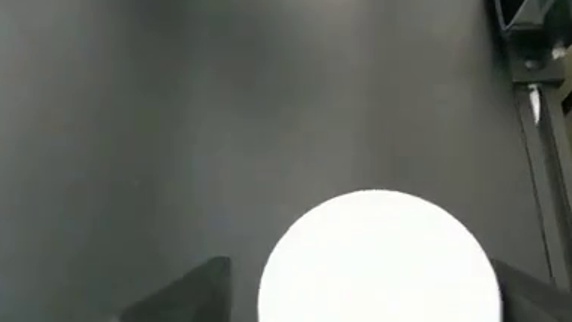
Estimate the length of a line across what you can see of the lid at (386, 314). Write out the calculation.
Real size: about 4.2 cm
Endpoints: (258, 314), (499, 314)
Size in the image = 499 - 258 = 241 px
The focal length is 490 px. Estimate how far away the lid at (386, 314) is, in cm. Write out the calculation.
Depth = focal length * real size / size in the image = 490 * 4.2 / 241 = 8.5 cm
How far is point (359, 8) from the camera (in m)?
0.242
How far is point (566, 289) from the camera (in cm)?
19.1
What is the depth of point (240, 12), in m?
0.244
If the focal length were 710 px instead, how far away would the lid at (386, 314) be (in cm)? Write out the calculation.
Depth = focal length * real size / size in the image = 710 * 4.2 / 241 = 12.4 cm
